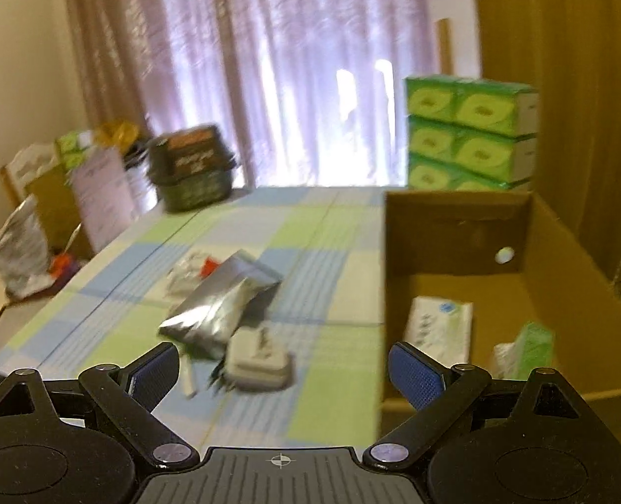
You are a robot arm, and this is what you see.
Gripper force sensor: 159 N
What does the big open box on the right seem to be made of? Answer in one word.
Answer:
Cardboard
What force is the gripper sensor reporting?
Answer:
159 N
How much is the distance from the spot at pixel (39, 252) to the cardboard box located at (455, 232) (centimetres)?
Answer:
131.1 centimetres
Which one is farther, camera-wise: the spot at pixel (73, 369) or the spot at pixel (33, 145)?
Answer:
the spot at pixel (33, 145)
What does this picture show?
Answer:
A robot gripper faces a table with a checked cloth, holding an open brown box, a silvery packet, a small pale object and stacked green packages, with curtains behind.
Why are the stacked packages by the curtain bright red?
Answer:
The stacked packages by the curtain are green, not red.
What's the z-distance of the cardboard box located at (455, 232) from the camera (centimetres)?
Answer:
47.2 centimetres
